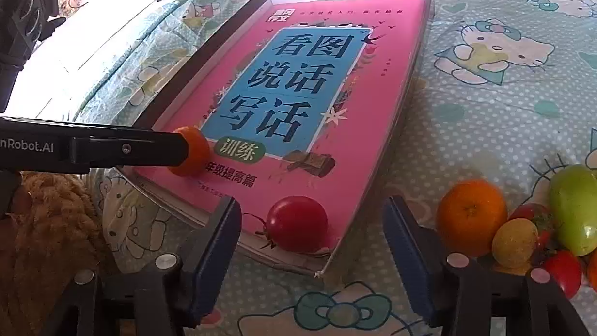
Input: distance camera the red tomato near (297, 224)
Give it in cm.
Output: 14.5 cm
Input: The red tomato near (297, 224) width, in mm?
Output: 35 mm
